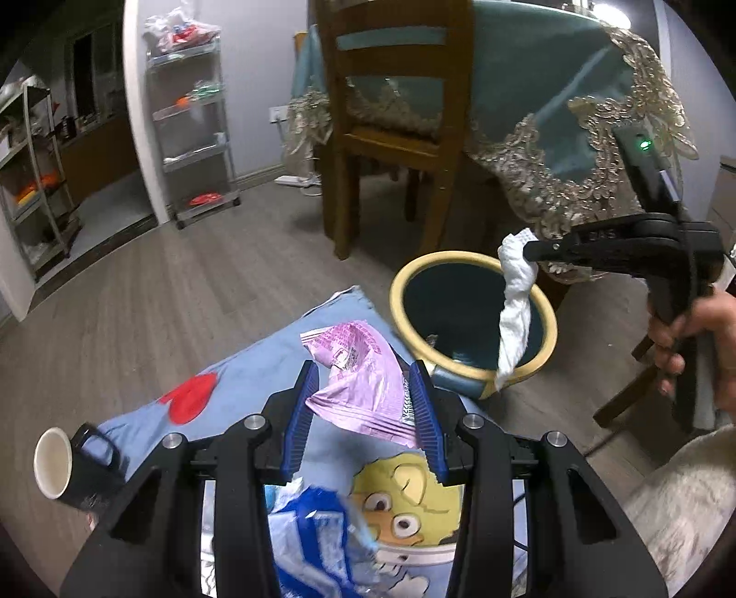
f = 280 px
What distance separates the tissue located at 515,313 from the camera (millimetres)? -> 233 millimetres
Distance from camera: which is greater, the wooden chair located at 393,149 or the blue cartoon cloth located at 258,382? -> The wooden chair
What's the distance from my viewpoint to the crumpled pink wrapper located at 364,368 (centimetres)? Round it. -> 11 centimetres
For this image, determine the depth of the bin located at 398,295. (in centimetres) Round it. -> 40 centimetres
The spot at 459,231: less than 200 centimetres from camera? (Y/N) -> Y
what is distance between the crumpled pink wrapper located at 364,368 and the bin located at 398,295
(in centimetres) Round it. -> 30 centimetres
